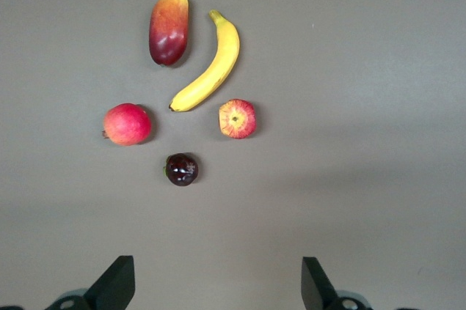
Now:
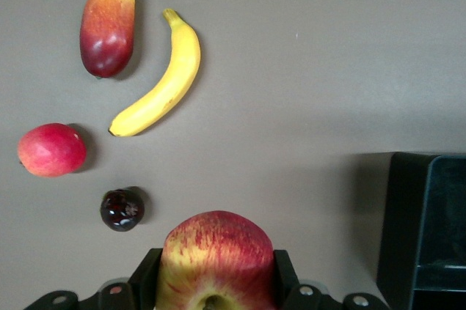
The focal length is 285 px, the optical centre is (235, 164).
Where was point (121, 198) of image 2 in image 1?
[182, 159]
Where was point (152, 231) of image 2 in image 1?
[203, 189]
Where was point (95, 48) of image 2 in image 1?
[161, 42]
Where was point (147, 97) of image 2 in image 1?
[201, 79]
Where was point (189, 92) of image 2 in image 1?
[230, 74]
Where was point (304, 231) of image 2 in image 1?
[325, 181]
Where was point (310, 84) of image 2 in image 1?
[325, 63]
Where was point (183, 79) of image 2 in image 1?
[228, 63]
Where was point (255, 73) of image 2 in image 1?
[282, 57]
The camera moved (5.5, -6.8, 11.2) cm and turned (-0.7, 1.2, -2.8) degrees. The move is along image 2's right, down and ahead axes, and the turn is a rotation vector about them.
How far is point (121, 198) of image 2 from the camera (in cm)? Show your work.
Match in image 1: (182, 159)
Lens distortion: small
Corrected for the turn = (182, 159) rotated by (0.7, -1.2, 2.8) degrees = (176, 153)
Shift in x = 176 - 121 = 55 px
Pixels from centre = 176 - 235 = -59 px
Depth = (focal length × move right - pixels from centre × move ahead) / shift = (285 × 5.5 - (-59) × 11.2) / 55 = (1567.5 - (-660.8)) / 55 = 2228.3 / 55 = 40.5 cm
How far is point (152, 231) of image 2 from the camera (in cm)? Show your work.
Match in image 1: (203, 189)
Lens distortion: small
Corrected for the turn = (203, 189) rotated by (0.7, -1.2, 2.8) degrees = (196, 184)
Shift in y = 184 - 231 = -47 px
Pixels from centre = 184 - 164 = 20 px
Depth = (focal length × move down - pixels from centre × move ahead) / shift = (285 × (-6.8) - 20 × 11.2) / (-47) = (-1938 - 224) / (-47) = -2162 / (-47) = 46.0 cm
